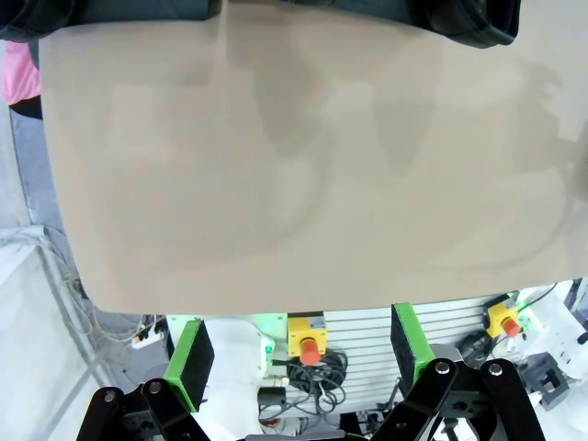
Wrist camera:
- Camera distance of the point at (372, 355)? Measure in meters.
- Roughly 0.742 meters.
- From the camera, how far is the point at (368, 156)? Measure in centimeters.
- It's 37.7 centimeters away.
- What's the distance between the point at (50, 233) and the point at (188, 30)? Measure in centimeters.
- My estimate is 149.3 centimeters.
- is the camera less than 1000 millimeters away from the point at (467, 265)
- yes
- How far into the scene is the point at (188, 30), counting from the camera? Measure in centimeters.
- Roughly 29.0 centimeters from the viewpoint.
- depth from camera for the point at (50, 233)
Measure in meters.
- It's about 1.300 meters away.
